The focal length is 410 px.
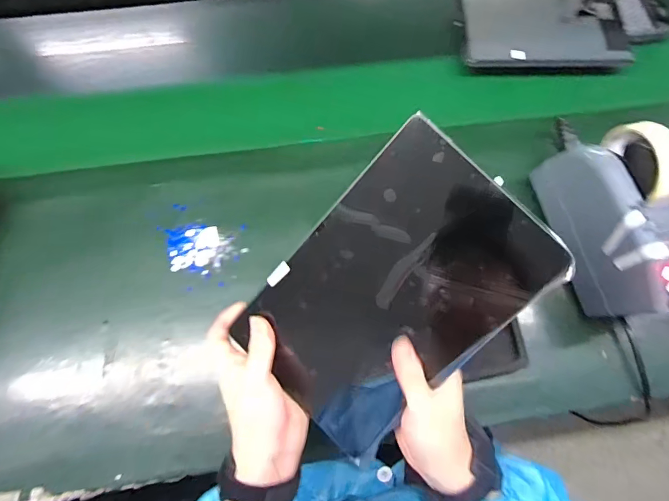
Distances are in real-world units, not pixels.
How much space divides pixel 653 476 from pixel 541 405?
3.040 feet

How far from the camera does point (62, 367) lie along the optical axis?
50.2 centimetres

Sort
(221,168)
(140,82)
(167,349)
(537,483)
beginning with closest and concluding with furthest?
(537,483)
(167,349)
(221,168)
(140,82)

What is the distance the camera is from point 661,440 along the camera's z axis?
39.00 inches

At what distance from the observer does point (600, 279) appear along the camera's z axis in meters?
0.421

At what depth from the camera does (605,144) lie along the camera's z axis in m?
0.426

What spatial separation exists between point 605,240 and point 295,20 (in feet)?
1.881

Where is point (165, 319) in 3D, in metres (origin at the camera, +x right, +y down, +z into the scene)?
(-0.200, 0.084, 0.515)

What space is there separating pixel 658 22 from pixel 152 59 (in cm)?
79.4

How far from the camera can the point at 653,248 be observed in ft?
1.152

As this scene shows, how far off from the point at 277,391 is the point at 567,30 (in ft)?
2.111

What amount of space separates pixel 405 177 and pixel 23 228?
49.5cm

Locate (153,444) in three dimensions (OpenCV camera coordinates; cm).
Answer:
(-19.6, 21.3, 47.0)

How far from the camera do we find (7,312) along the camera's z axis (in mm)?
525

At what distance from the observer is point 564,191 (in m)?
0.455

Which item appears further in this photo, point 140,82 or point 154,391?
point 140,82

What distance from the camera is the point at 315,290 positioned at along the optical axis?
1.171 feet

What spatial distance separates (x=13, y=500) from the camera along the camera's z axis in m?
0.470

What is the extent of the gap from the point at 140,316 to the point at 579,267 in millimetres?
526

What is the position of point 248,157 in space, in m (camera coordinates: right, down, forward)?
(-0.117, -0.129, 0.581)

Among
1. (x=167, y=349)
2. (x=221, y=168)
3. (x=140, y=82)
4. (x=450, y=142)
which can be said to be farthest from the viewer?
(x=140, y=82)

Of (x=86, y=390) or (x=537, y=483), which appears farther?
(x=86, y=390)

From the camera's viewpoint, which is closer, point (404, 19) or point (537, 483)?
point (537, 483)
